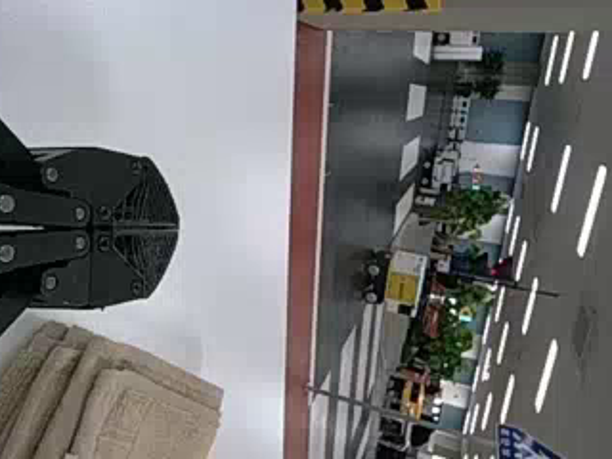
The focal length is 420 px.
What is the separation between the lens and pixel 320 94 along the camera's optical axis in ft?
9.41

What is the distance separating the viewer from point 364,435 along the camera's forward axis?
7.22 m

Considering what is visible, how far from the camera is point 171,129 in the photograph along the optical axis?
11.95 inches

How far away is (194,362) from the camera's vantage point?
38.6 centimetres

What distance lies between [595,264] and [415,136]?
140.68 inches

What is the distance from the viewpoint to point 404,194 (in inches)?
283.83

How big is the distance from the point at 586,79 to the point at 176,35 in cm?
861.0

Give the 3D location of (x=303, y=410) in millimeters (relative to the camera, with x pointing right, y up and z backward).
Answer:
(-24, -1609, -3683)

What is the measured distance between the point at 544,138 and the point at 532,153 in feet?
3.85

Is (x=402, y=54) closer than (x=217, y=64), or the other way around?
(x=217, y=64)

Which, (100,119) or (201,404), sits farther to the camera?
(201,404)

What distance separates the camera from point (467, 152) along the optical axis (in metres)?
13.93

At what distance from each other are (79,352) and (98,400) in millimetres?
33

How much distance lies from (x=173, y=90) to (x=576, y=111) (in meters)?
8.80

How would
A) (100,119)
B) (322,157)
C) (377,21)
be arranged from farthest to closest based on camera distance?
(322,157)
(377,21)
(100,119)

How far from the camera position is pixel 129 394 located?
0.26 m

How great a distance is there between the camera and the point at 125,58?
25.6cm

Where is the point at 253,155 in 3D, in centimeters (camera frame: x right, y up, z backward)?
(-5.3, 7.5, -42.2)

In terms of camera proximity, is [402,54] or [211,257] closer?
[211,257]

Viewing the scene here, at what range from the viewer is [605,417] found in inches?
158.71

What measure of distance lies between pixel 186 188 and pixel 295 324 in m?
2.96

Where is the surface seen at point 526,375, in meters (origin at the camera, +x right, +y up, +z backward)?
(4.155, -2.754, -7.645)

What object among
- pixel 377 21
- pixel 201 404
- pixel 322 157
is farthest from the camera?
pixel 322 157
